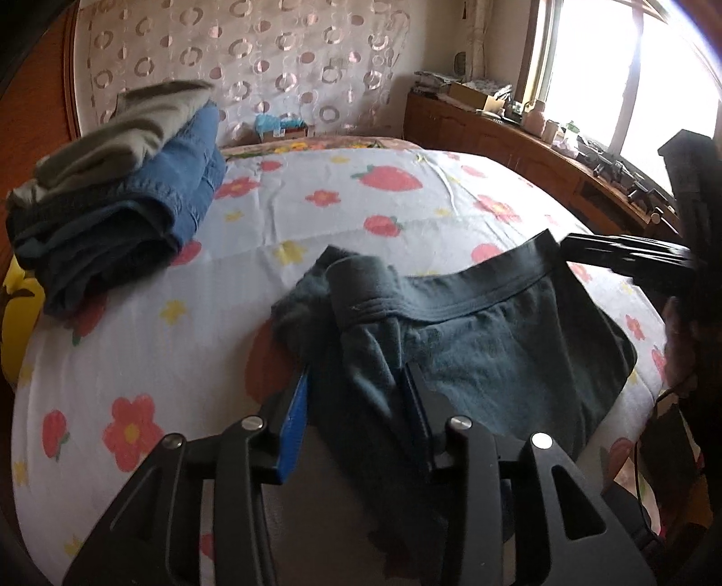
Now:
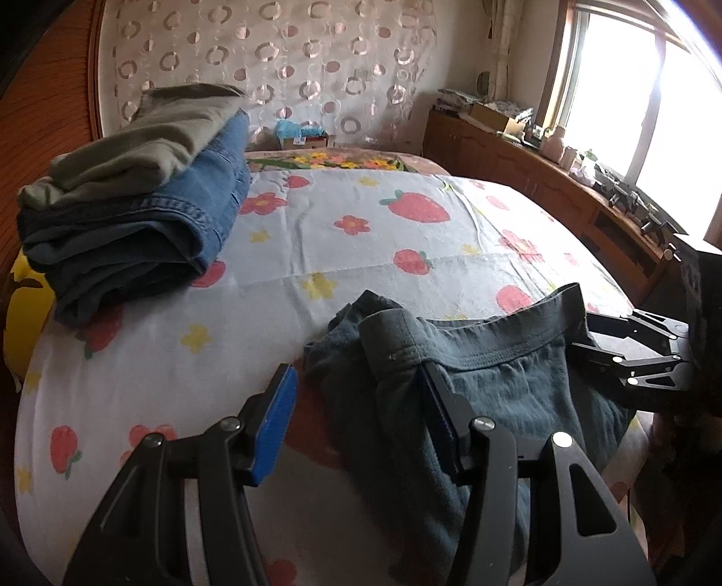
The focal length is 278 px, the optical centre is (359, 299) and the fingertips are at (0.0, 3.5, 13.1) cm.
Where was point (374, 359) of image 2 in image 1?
[338, 308]
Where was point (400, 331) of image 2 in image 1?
[366, 281]
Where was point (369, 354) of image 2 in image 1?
[329, 301]
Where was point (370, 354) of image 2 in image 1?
[330, 301]
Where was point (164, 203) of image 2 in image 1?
[137, 184]
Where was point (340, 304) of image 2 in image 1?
[308, 265]
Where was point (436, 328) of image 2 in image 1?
[406, 280]
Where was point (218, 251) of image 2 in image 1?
[194, 231]
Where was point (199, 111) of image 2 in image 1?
[168, 103]
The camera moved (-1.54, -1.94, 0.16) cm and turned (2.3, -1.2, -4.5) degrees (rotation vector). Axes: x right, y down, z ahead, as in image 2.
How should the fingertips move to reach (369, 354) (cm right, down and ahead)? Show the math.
In image 1: (329, 301)
Lens distortion: small
Without the rotation = (329, 301) rotated by (-2.3, 1.2, 4.5) degrees = (334, 310)
Disparity in y = 310 - 354 = -44 px
Pixels from centre = 310 - 299 = 11 px
Depth = (focal length × move down - pixels from centre × move ahead) / disparity = (278 × (-1.94) - 11 × 0.16) / (-44) = (-539.32 - 1.76) / (-44) = -541.08 / (-44) = 12.3 cm
Right of the camera = (x - centre x) × depth / focal length = (369 - 359) × 12.3 / 278 = 0.4 cm
Down from the camera = (y - centre y) × depth / focal length = (354 - 299) × 12.3 / 278 = 2.4 cm
Offset = (right, down, depth) - fingertips = (0.4, 2.4, 12.3) - (0.0, 3.5, 13.1) = (0.4, -1.1, -0.8) cm
Is that point where the fingertips would close? maybe
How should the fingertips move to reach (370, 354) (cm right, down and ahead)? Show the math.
In image 1: (330, 301)
Lens distortion: small
Without the rotation = (330, 301) rotated by (-2.3, 1.2, 4.5) degrees = (335, 310)
Disparity in y = 310 - 354 = -44 px
Pixels from centre = 310 - 299 = 11 px
Depth = (focal length × move down - pixels from centre × move ahead) / disparity = (278 × (-1.94) - 11 × 0.16) / (-44) = (-539.32 - 1.76) / (-44) = -541.08 / (-44) = 12.3 cm
Right of the camera = (x - centre x) × depth / focal length = (370 - 359) × 12.3 / 278 = 0.5 cm
Down from the camera = (y - centre y) × depth / focal length = (354 - 299) × 12.3 / 278 = 2.4 cm
Offset = (right, down, depth) - fingertips = (0.5, 2.4, 12.3) - (0.0, 3.5, 13.1) = (0.5, -1.1, -0.8) cm
Is that point where the fingertips would close? maybe
